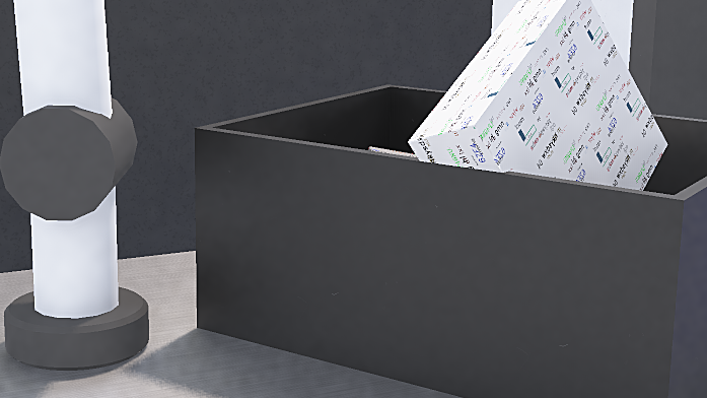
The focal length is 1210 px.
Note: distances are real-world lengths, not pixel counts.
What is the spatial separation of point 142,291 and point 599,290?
0.463 m

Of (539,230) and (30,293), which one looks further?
(30,293)

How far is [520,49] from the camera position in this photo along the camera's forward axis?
89.6 cm

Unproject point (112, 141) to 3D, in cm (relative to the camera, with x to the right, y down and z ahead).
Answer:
(-17.8, -4.2, 89.1)

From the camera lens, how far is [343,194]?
2.982 feet

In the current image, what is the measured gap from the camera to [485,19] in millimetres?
1606

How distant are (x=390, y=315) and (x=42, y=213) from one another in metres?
0.269

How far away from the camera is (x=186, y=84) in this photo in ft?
4.724

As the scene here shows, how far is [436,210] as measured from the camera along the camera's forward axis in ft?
2.846

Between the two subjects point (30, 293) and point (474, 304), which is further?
point (30, 293)

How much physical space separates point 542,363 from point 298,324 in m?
0.207

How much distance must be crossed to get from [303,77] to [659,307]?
794mm

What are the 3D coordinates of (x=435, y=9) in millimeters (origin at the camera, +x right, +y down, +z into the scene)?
(106, -245, 1569)

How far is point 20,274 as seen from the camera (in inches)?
45.21

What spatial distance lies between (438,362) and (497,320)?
0.204ft

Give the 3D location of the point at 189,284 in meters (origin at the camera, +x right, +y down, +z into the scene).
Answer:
(-0.153, 0.080, 1.128)

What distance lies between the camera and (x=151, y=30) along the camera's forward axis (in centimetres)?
140.6

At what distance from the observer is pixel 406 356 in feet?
2.973

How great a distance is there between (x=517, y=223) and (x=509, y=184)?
0.028 metres

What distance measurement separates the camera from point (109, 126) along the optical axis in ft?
2.973
